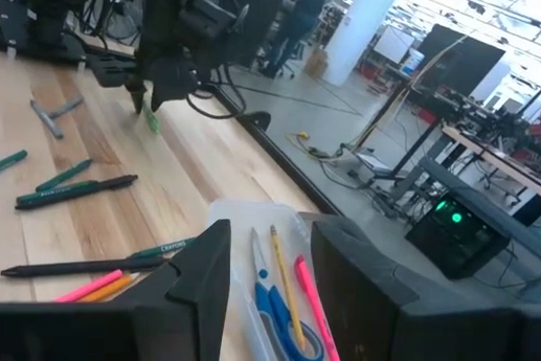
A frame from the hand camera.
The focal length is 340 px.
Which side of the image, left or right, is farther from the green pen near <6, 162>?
right

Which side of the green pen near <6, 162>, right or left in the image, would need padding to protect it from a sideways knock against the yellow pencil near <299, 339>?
right

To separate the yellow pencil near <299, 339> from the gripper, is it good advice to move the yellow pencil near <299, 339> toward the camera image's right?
yes

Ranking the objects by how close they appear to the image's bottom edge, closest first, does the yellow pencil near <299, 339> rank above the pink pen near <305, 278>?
yes

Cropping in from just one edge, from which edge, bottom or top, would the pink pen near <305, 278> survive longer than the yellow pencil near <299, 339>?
bottom

